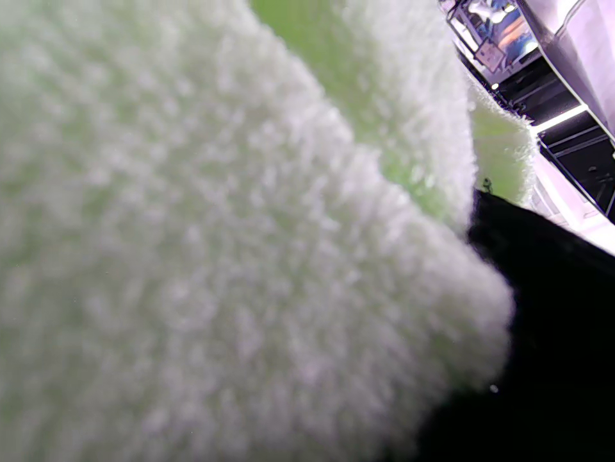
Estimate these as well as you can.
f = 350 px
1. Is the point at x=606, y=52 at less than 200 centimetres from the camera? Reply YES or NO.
YES
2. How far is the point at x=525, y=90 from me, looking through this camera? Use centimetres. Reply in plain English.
Relative to the camera, the point at x=525, y=90 sits at a depth of 537.4 centimetres.
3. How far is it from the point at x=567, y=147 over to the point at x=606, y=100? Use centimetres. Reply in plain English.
Going straight from the point at x=567, y=147 to the point at x=606, y=100 covers 359.6 centimetres.
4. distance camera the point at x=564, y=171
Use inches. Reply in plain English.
The point at x=564, y=171 appears at a camera distance of 38.7 inches.
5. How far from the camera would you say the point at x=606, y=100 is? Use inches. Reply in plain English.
Relative to the camera, the point at x=606, y=100 sits at a depth of 51.0 inches.
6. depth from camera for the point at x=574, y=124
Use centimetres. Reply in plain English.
The camera is separated from the point at x=574, y=124 by 428.5 centimetres.
